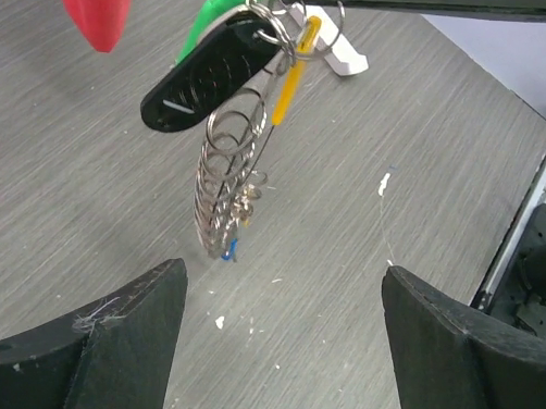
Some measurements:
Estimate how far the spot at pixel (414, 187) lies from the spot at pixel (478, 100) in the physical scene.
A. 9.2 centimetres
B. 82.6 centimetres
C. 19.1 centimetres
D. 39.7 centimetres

C

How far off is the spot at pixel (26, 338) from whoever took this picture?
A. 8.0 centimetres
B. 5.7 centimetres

A

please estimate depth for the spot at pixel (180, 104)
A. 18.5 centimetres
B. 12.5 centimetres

B

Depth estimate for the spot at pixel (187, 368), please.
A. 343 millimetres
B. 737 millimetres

A

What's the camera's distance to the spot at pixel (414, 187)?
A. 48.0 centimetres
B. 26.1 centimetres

A

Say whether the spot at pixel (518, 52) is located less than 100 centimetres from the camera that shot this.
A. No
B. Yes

B

